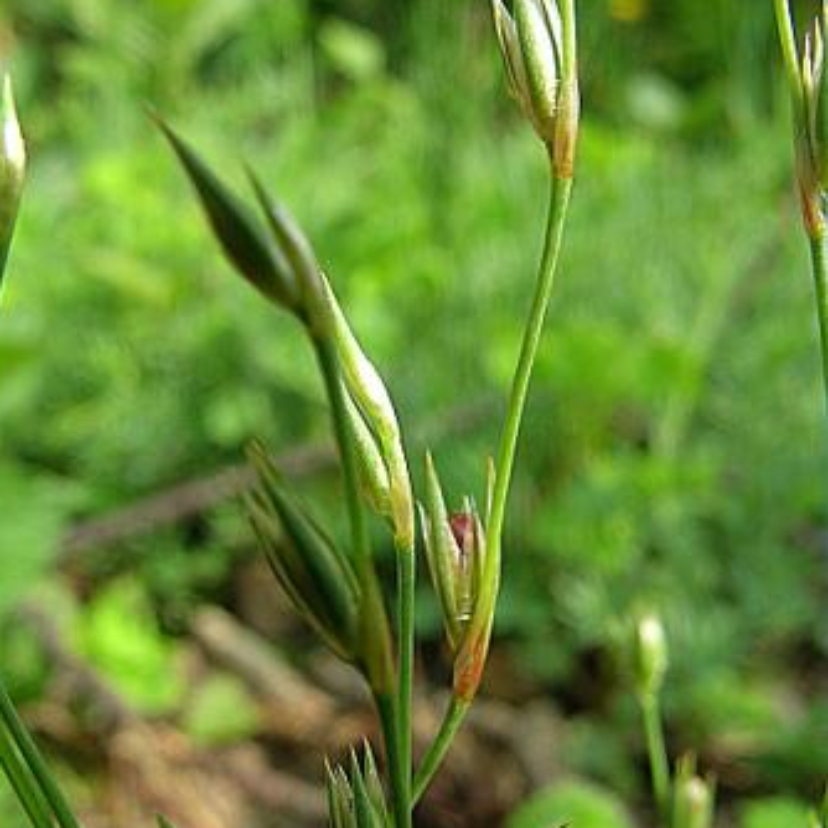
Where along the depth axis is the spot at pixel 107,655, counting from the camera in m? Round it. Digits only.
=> 0.20
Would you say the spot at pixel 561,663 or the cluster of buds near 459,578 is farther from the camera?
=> spot at pixel 561,663
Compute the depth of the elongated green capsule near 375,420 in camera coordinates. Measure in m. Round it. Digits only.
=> 0.07
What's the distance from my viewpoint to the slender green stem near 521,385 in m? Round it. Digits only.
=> 0.07
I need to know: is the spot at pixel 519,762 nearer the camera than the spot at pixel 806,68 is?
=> nope
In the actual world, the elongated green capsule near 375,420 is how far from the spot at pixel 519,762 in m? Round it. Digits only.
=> 0.13
